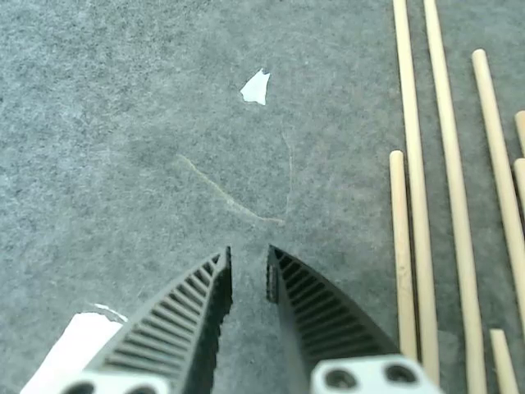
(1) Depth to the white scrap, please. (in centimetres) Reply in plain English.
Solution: The distance from the camera to the white scrap comes out to 17.8 cm.
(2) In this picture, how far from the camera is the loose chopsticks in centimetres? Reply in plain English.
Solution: The distance between the lens and the loose chopsticks is 15.5 cm.
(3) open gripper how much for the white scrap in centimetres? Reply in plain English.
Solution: The true width of the white scrap is 1.1 cm.
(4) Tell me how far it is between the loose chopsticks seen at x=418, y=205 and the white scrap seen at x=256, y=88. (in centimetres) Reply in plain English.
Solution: distance from the loose chopsticks to the white scrap is roughly 9.1 cm
